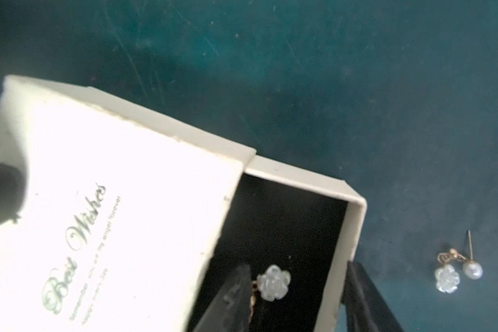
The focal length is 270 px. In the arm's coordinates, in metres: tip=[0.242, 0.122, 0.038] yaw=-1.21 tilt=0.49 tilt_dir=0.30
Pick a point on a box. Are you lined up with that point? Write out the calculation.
Box: at (78, 290)
Going straight down, the gripper lands at: (284, 246)
Gap right in the image ≈ -0.066 m
Gap up in the image ≈ 0.003 m
Image right, in the arm's axes = (cos(yaw), sin(yaw)) = (cos(-1.21), sin(-1.21)) = (0.353, -0.936)
Image up, in the arm's axes = (-sin(yaw), cos(yaw)) = (0.936, 0.353)
Move = gap right × image right + gap up × image up = -0.066 × (0.353, -0.936) + 0.003 × (0.936, 0.353) = (-0.020, 0.063) m
Target = tip + move = (0.242, 0.122) + (-0.020, 0.063) = (0.222, 0.185) m
Length of the move = √((-0.020)² + 0.063²) = 0.066 m
Lined up (within 0.02 m)? 0.066 ≥ 0.02, so no
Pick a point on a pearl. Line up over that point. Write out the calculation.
Pearl: at (473, 270)
Going straight down, the gripper lands at: (284, 246)
Gap right in the image ≈ 0.089 m
Gap up in the image ≈ -0.010 m
Image right, in the arm's axes = (cos(yaw), sin(yaw)) = (cos(-1.21), sin(-1.21)) = (0.353, -0.936)
Image up, in the arm's axes = (-sin(yaw), cos(yaw)) = (0.936, 0.353)
Move = gap right × image right + gap up × image up = 0.089 × (0.353, -0.936) + (-0.010) × (0.936, 0.353) = (0.022, -0.087) m
Target = tip + move = (0.242, 0.122) + (0.022, -0.087) = (0.264, 0.035) m
Length of the move = √(0.022² + (-0.087)²) = 0.090 m
Lined up before moving (within 0.02 m)? 0.090 ≥ 0.02, so no
